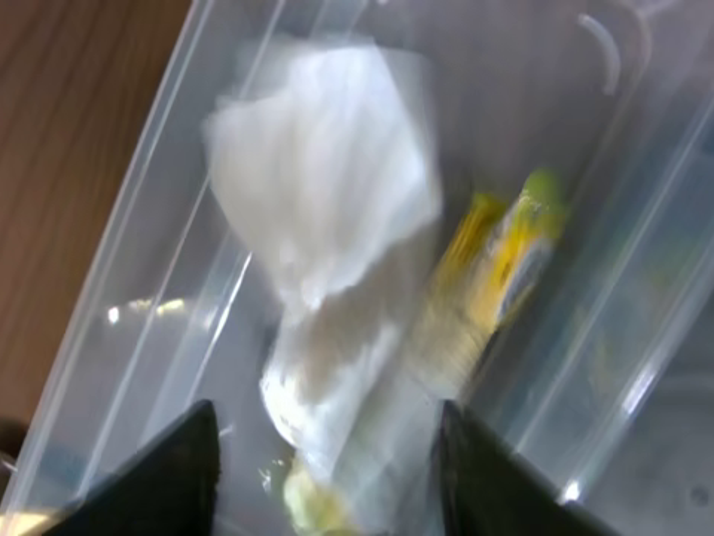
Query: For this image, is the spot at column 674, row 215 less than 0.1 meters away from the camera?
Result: no
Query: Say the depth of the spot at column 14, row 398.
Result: around 0.253 meters
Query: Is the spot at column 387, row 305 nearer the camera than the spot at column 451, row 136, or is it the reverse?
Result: the spot at column 387, row 305
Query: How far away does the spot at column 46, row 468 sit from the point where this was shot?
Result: around 0.253 meters
